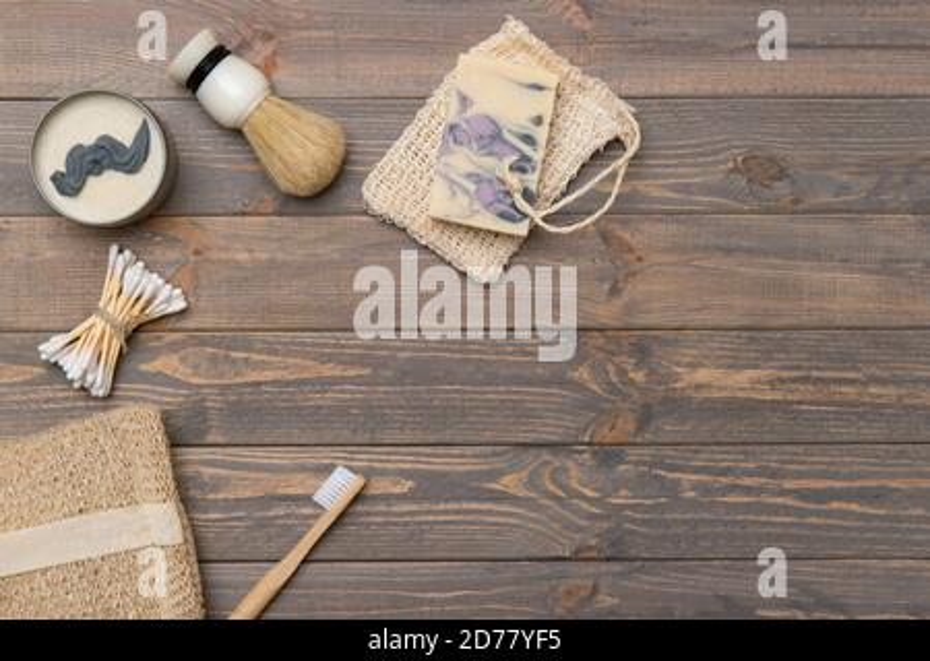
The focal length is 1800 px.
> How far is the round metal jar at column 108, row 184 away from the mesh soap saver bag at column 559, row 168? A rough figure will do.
23 cm
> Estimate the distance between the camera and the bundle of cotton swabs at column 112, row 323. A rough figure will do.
91 cm
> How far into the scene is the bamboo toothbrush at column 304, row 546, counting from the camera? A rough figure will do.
92 cm
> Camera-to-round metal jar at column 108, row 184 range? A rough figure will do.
91 cm
